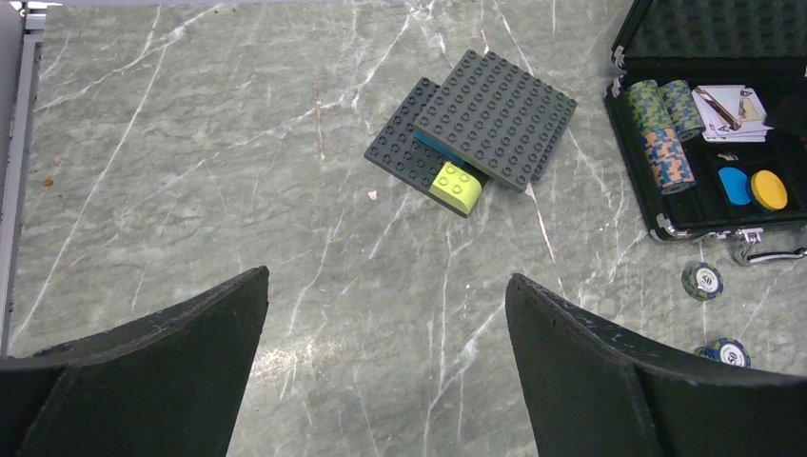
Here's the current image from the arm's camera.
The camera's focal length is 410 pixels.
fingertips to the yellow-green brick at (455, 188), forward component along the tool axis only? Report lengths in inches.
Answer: 8.6 in
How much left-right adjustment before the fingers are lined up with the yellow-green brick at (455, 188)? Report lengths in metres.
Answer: right 0.058 m
